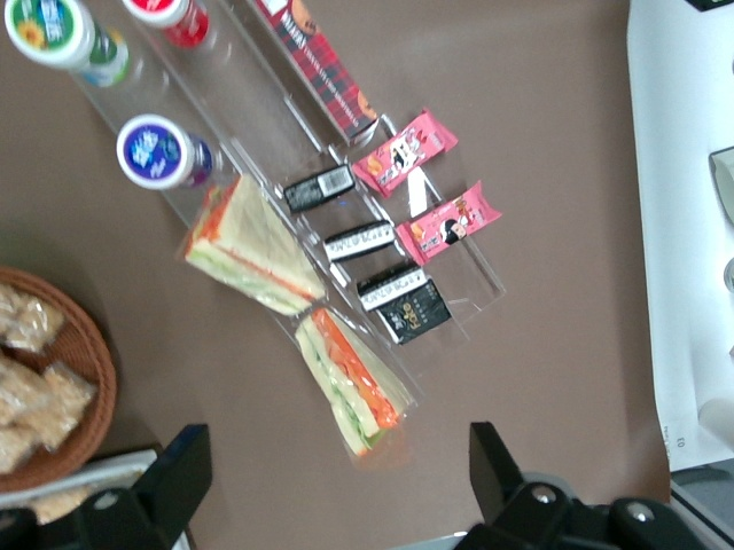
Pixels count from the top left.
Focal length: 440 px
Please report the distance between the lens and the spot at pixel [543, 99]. Maybe 59.3 cm.
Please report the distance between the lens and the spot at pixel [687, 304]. Maybe 66.3 cm.
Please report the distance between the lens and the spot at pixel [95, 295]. Maybe 58.1 cm.
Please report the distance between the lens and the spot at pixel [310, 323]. Maybe 44.3 cm.
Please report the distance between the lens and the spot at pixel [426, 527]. Maybe 67.7 cm.
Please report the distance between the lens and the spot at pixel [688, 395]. Maybe 68.6 cm.
